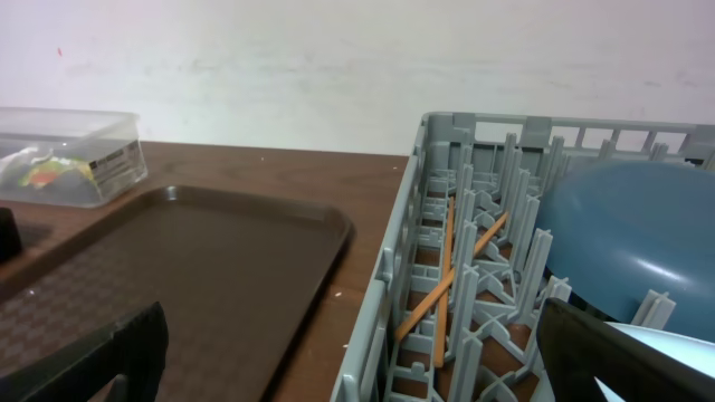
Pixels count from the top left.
Input: Estimate how far from the lens pixel [408, 97] is.
[A] 57.6 centimetres [B] 39.1 centimetres
Output: A
Input: Estimate how far pixel [556, 108] lies from pixel [29, 334] in the physical scene.
[A] 67.3 centimetres [B] 118.3 centimetres
Output: A
Input: If I'm looking through this camera, how far away is pixel [687, 259]?
[A] 205.7 centimetres [B] 100.1 centimetres [C] 23.7 centimetres [D] 48.7 centimetres
Output: C
Input: I need to know if pixel [50, 150] is closer than 30 centimetres to the camera.
[A] No [B] Yes
Output: A
Input: Looking at this photo, is pixel [29, 334] farther from the camera than pixel [572, 341]?
[A] Yes [B] No
Output: A
Input: Pixel [556, 108] vs pixel [99, 360], which is nearer the lens?
[A] pixel [556, 108] [B] pixel [99, 360]
Output: B
